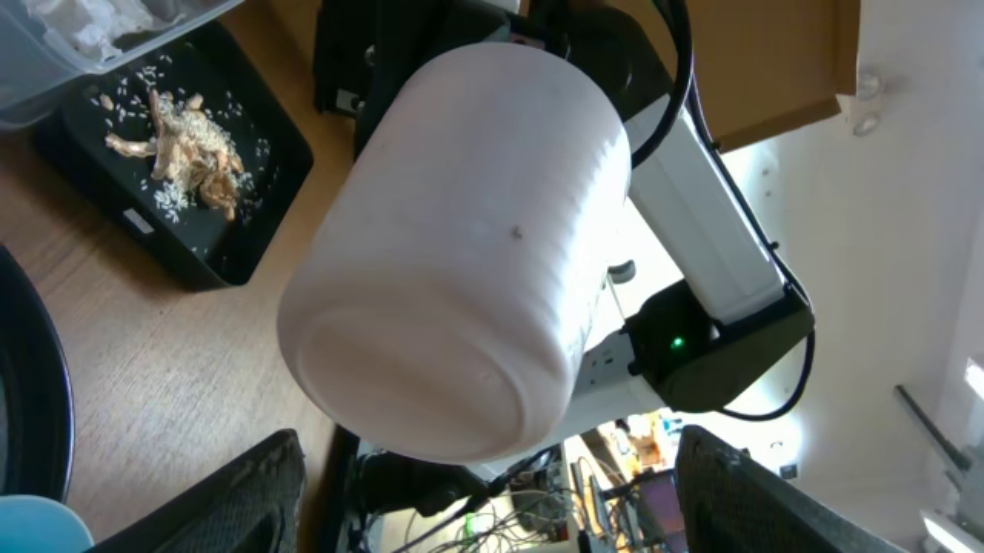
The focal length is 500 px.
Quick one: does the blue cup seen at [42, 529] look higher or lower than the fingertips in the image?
Lower.
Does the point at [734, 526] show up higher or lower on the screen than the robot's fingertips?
Lower.
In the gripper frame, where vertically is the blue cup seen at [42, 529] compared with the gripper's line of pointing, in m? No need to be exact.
Down by 0.13 m.
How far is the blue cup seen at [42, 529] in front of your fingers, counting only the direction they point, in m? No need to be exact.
0.08 m.
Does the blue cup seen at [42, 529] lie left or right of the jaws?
Left.
